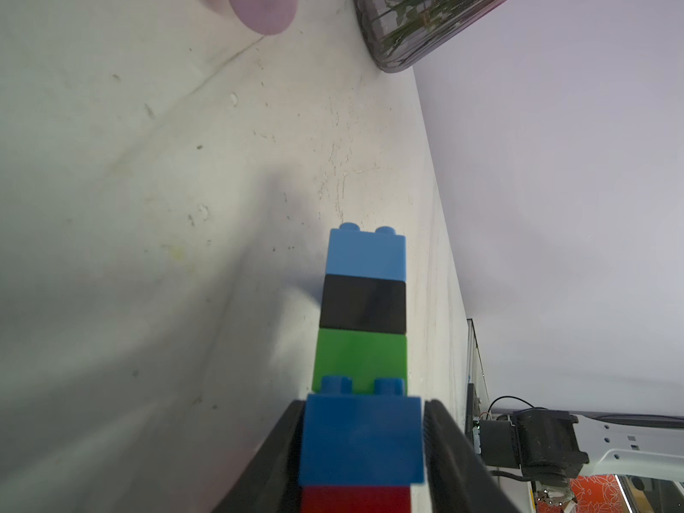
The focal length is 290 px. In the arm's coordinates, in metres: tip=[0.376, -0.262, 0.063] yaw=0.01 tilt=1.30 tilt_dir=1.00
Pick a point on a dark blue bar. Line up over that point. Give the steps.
Dark blue bar: pixel (361, 439)
Spot straight below the gripper: (269, 414)
Error right in the picture ≈ -0.019 m (measured in the arm's xy plane; from this camera angle, the point appears right of the landing spot)
Error up in the picture ≈ -0.005 m
Picture right, in the arm's axes = (cos(yaw), sin(yaw)) = (cos(0.01), sin(0.01)) = (1.000, 0.010)
Picture up, in the arm's axes = (-sin(yaw), cos(yaw)) = (-0.010, 1.000)
Move = error right * picture right + error up * picture up = -0.019 * (1.000, 0.010) + (-0.005) * (-0.010, 1.000) = (-0.019, -0.005) m
New position = tip + move = (0.376, -0.262) + (-0.019, -0.005) = (0.357, -0.267) m
Length of the move = sqrt((-0.019)^2 + (-0.005)^2) = 0.01965 m
Already lined up (within 0.02 m)? 0.01965 < 0.02, so yes
